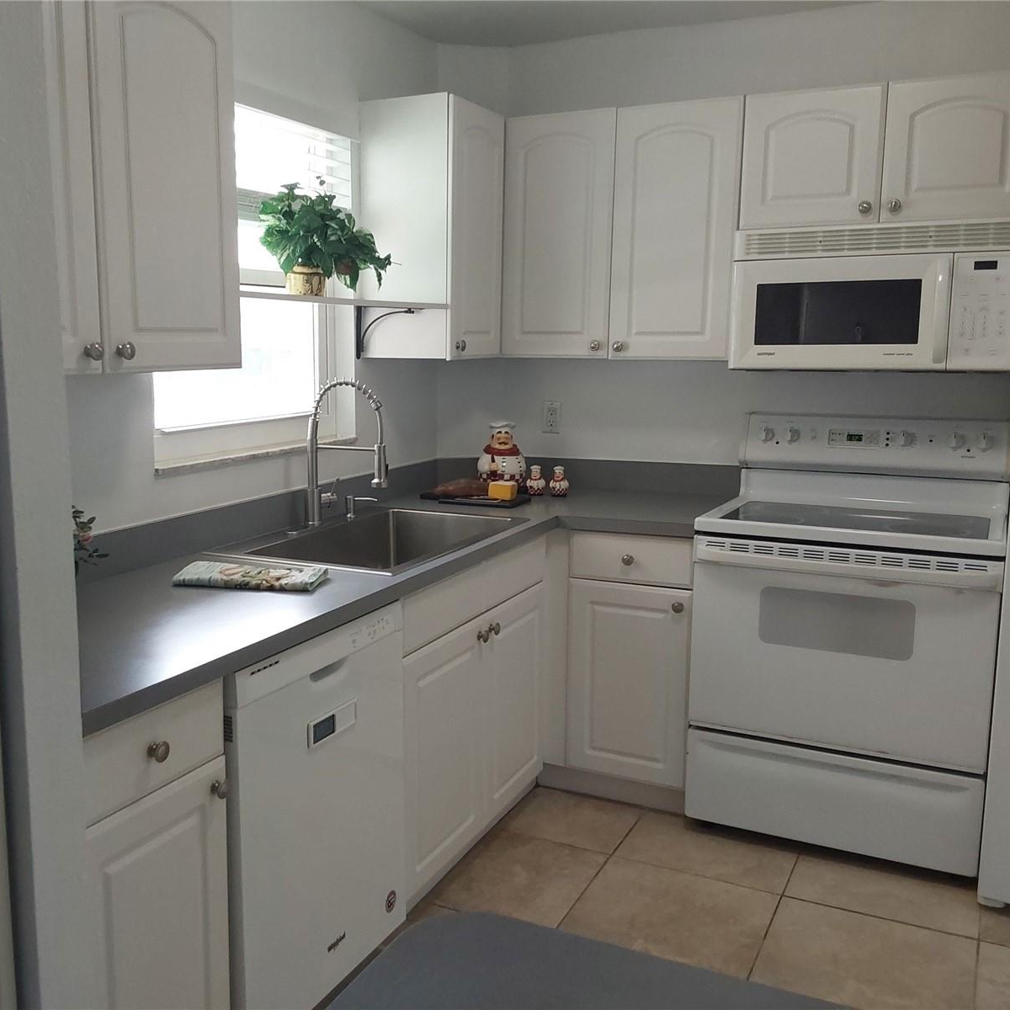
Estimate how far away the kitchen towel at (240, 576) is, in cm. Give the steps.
Endpoints: (177, 572), (325, 580)
True size ≈ 32.6 cm
Size in the image = √((325 - 177)² + (580 - 572)²) = 148 px
Focal length ≈ 1090 px
Distance from the camera = focal length · true size / size in the image = 1090 · 32.6 / 148 = 240.1 cm
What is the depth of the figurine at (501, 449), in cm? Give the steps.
Endpoints: (501, 421), (501, 480)
True size ≈ 20.5 cm
Size in the image = 480 - 421 = 59 px
Distance from the camera = focal length · true size / size in the image = 1090 · 20.5 / 59 = 378.7 cm
